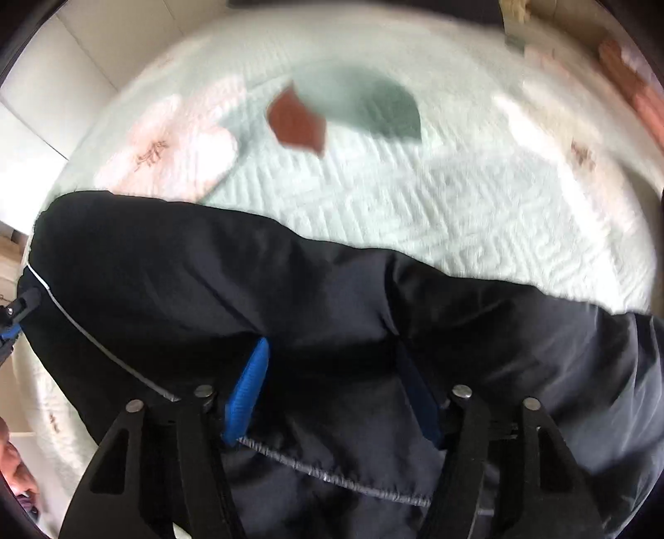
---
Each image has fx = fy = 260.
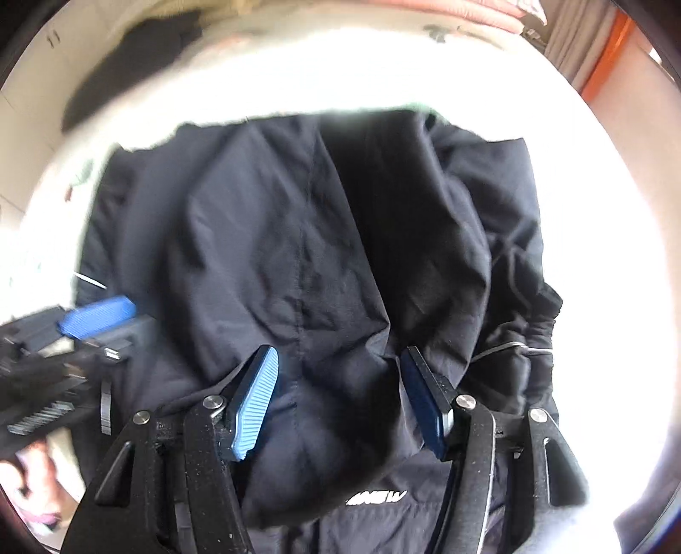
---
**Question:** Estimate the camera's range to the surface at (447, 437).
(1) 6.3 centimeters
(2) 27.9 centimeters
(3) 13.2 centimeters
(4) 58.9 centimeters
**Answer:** 1

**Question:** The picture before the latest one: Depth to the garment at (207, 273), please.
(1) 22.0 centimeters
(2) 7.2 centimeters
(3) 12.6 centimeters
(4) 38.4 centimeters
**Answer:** 3

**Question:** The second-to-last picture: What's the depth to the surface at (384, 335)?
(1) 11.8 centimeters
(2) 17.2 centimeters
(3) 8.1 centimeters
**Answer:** 1

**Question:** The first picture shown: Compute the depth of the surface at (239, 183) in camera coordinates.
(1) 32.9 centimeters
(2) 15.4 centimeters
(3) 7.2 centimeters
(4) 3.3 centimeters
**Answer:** 2

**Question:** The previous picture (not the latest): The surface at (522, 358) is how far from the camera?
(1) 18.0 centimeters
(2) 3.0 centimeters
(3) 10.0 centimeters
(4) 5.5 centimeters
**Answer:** 3

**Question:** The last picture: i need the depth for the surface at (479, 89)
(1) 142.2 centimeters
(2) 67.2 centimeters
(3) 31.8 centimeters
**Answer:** 3

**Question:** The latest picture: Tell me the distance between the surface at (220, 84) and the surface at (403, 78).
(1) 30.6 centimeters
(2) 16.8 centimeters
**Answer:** 1

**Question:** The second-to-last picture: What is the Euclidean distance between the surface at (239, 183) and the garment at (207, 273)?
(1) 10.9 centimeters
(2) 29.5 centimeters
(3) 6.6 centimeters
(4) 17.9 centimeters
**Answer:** 3

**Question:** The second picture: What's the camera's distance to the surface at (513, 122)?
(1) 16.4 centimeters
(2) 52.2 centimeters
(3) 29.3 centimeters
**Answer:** 3

